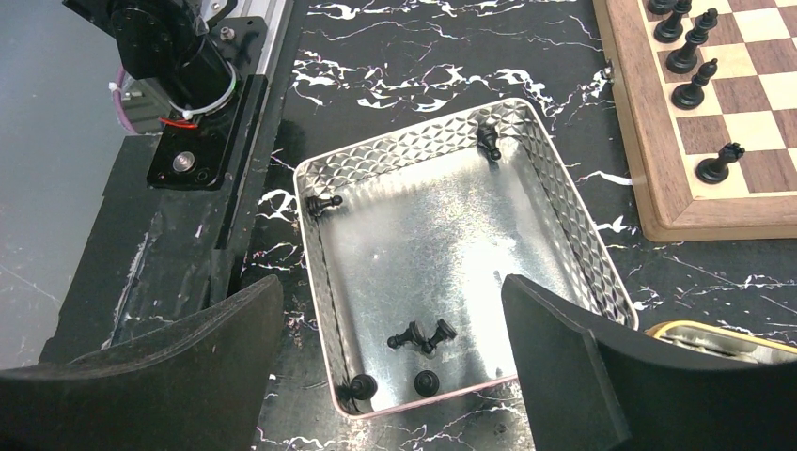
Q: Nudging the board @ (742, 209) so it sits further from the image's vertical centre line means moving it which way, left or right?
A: Right
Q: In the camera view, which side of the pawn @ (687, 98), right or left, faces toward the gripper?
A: Left
